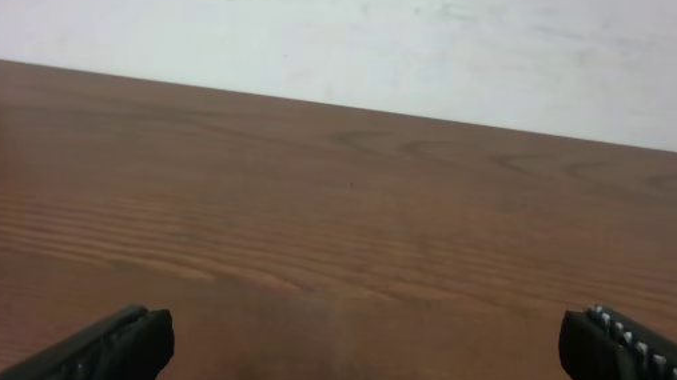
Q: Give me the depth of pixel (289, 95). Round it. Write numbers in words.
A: Sixty-one centimetres.
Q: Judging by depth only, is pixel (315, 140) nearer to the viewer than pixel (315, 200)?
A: No.
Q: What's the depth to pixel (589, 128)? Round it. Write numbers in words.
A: Fifty-nine centimetres.
